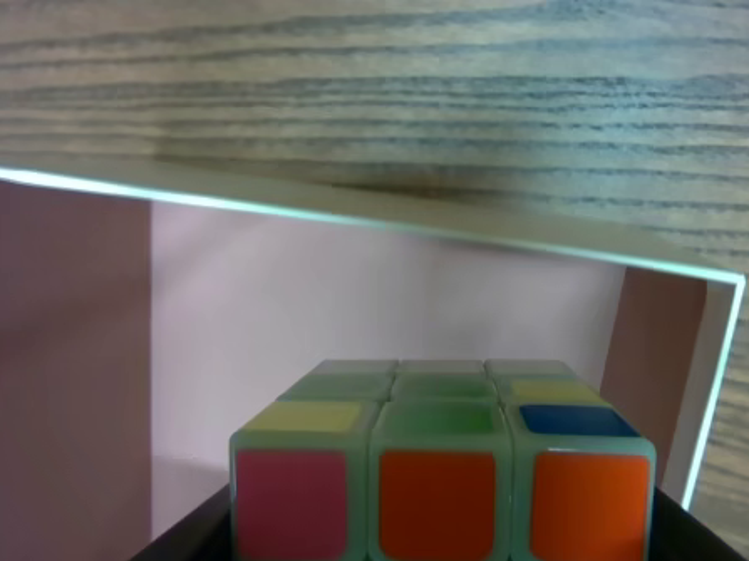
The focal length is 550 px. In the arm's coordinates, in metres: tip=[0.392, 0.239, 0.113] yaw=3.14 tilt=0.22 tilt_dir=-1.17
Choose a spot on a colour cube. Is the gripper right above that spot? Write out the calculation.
Colour cube: at (582, 454)
Spot straight below the gripper: (432, 498)
Gap right in the image ~ 0.020 m
Gap up in the image ~ 0.021 m
Image right, in the arm's axes = (cos(yaw), sin(yaw)) = (cos(3.14), sin(3.14)) = (-1.000, 0.002)
Image up, in the arm's axes = (-sin(yaw), cos(yaw)) = (-0.002, -1.000)
Move = gap right * image right + gap up * image up = 0.020 * (-1.000, 0.002) + 0.021 * (-0.002, -1.000) = (-0.020, -0.021) m
Target = tip + move = (0.392, 0.239) + (-0.020, -0.021) = (0.372, 0.218) m
Distance to move = sqrt((-0.020)**2 + (-0.021)**2) = 0.029 m
Lined up (within 0.02 m)? 0.029 >= 0.02, so no
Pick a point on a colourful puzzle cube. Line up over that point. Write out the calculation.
Colourful puzzle cube: at (441, 474)
Spot straight below the gripper: (432, 498)
Gap right in the image ~ 0.003 m
Gap up in the image ~ 0.018 m
Image right, in the arm's axes = (cos(yaw), sin(yaw)) = (cos(3.14), sin(3.14)) = (-1.000, 0.002)
Image up, in the arm's axes = (-sin(yaw), cos(yaw)) = (-0.002, -1.000)
Move = gap right * image right + gap up * image up = 0.003 * (-1.000, 0.002) + 0.018 * (-0.002, -1.000) = (-0.003, -0.018) m
Target = tip + move = (0.392, 0.239) + (-0.003, -0.018) = (0.389, 0.221) m
Distance to move = sqrt((-0.003)**2 + (-0.018)**2) = 0.018 m
Lined up already (within 0.02 m)? 0.018 < 0.02, so yes
